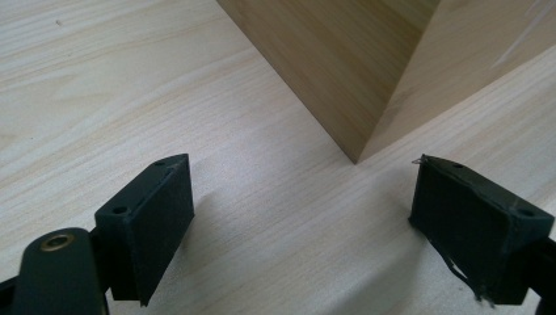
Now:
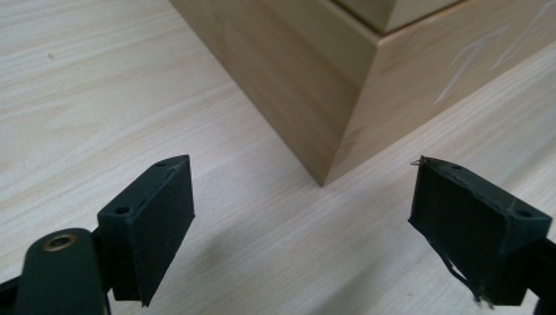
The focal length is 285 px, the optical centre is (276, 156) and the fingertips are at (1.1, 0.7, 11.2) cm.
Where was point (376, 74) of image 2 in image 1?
[442, 15]
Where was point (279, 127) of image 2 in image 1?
[306, 96]
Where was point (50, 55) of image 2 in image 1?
[58, 22]
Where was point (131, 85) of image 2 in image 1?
[143, 53]
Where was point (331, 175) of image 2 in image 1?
[367, 149]
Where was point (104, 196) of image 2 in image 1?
[114, 171]
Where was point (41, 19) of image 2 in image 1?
out of view
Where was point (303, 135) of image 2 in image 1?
[336, 104]
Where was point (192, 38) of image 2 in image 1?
[208, 1]
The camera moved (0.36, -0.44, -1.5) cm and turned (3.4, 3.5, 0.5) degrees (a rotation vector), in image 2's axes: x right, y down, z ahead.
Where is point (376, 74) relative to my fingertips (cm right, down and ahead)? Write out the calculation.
Match in image 1: (442, 15)
Lens distortion: small
Corrected for the turn = (442, 15) rotated by (-3.4, -3.5, -0.5) degrees = (414, 38)
Disparity in x = 414 - 376 = 38 px
Pixels from centre = 414 - 276 = 138 px
Depth = (focal length × move right - pixels from centre × move ahead) / disparity = (285 × 0.36 - 138 × (-1.5)) / 38 = (102.6 - (-207)) / 38 = 309.6 / 38 = 8.1 cm
Right of the camera = (x - centre x) × depth / focal length = (376 - 276) × 8.1 / 285 = 2.8 cm
Down from the camera = (y - centre y) × depth / focal length = (74 - 156) × 8.1 / 285 = -2.3 cm
From the fingertips = (right, down, depth) - fingertips = (2.8, -2.3, 8.1) - (1.1, 0.7, 11.2) = (1.7, -3.0, -3.1) cm
Between the fingers? no
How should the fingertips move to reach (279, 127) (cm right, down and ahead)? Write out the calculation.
Match in image 1: (306, 96)
Lens distortion: small
Corrected for the turn = (306, 96) rotated by (-3.4, -3.5, -0.5) degrees = (288, 114)
Disparity in y = 114 - 127 = -13 px
Pixels from centre = 114 - 156 = -42 px
Depth = (focal length × move down - pixels from centre × move ahead) / disparity = (285 × (-0.44) - (-42) × (-1.5)) / (-13) = (-125.4 - 63) / (-13) = -188.4 / (-13) = 14.5 cm
Right of the camera = (x - centre x) × depth / focal length = (279 - 276) × 14.5 / 285 = 0.2 cm
Down from the camera = (y - centre y) × depth / focal length = (127 - 156) × 14.5 / 285 = -1.5 cm
From the fingertips = (right, down, depth) - fingertips = (0.2, -1.5, 14.5) - (1.1, 0.7, 11.2) = (-0.9, -2.2, 3.3) cm
Between the fingers? no
